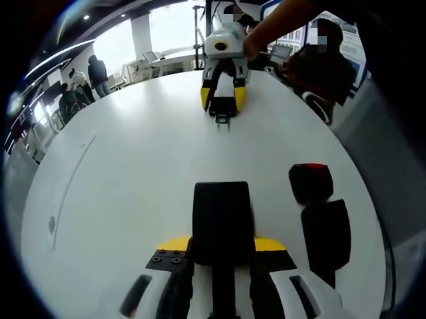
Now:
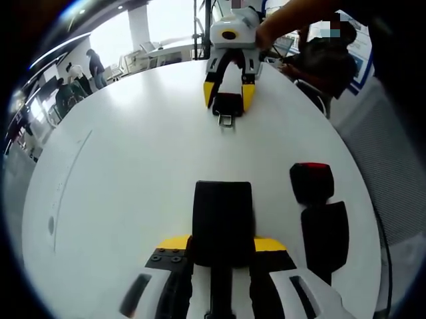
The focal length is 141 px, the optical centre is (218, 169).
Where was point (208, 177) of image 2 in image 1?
[206, 179]
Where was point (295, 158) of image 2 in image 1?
[291, 158]
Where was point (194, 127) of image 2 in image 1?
[192, 132]
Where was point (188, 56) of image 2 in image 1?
[190, 66]
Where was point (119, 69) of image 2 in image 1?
[122, 78]
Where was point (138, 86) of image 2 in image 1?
[139, 95]
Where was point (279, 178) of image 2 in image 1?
[275, 177]
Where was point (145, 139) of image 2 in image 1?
[145, 142]
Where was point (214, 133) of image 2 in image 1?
[210, 134]
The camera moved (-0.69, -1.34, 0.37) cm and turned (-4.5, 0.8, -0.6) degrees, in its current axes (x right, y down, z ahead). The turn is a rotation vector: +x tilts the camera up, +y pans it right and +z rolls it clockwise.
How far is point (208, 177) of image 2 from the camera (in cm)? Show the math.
Same point in image 1: (206, 179)
Lens distortion: small
Without the rotation = (206, 179) rotated by (4.5, -0.8, 0.6) degrees = (204, 168)
Parallax in y = 168 − 177 = -9 px, too small to triangulate
Depth ≈ 16.1 cm
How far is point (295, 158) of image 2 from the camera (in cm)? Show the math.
Same point in image 1: (291, 158)
Lens distortion: too large to triangulate
Depth ≈ 17.8 cm
